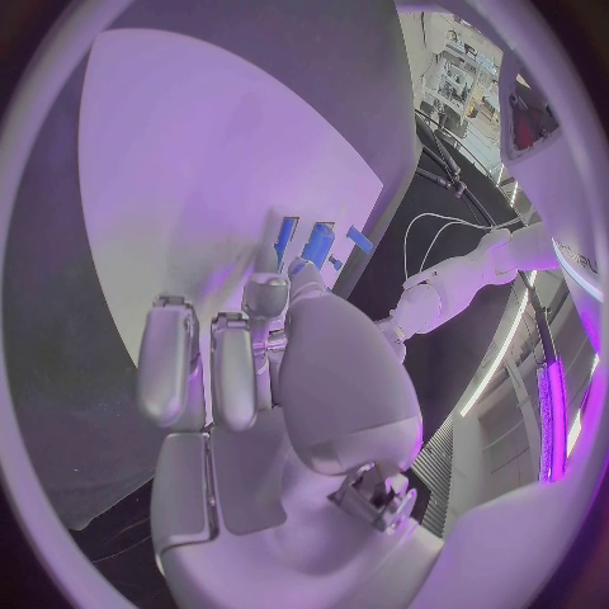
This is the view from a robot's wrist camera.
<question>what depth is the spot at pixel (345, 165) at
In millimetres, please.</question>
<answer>Approximately 157 mm.</answer>
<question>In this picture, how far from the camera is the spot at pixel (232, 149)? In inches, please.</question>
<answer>Around 2.8 in.</answer>
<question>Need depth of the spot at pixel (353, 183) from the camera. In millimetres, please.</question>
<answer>Its depth is about 191 mm.</answer>
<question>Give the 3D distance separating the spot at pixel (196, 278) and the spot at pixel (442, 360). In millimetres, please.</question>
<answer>About 1206 mm, straight-line.</answer>
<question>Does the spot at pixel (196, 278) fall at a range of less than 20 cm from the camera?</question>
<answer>Yep</answer>
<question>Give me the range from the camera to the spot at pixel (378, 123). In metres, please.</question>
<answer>Roughly 0.158 m.</answer>
